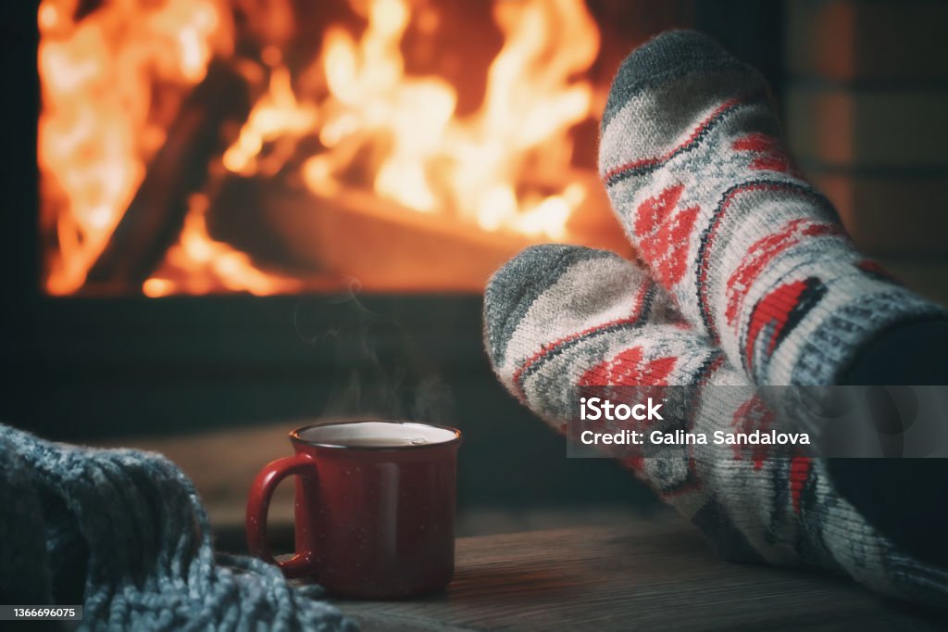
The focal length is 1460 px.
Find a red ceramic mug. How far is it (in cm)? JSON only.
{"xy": [366, 507], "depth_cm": 79.0}
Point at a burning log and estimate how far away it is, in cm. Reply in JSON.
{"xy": [171, 180], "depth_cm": 146.0}
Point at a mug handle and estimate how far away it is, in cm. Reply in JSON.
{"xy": [264, 507], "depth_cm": 79.5}
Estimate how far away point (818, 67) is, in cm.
144.1
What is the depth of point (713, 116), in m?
1.03
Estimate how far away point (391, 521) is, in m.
0.79
